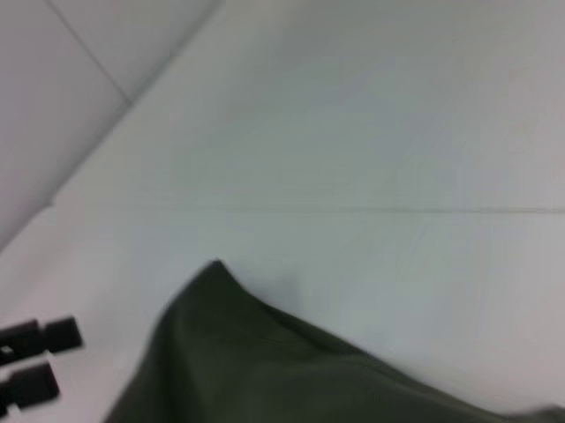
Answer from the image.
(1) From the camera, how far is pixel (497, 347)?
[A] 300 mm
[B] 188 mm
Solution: [A]
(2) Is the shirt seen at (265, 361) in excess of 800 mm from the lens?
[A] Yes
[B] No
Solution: [B]
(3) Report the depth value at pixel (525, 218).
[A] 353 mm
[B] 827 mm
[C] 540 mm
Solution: [A]
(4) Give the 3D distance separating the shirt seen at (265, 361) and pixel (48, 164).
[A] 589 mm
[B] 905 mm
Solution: [A]
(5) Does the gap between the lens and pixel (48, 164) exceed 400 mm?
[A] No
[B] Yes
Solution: [B]
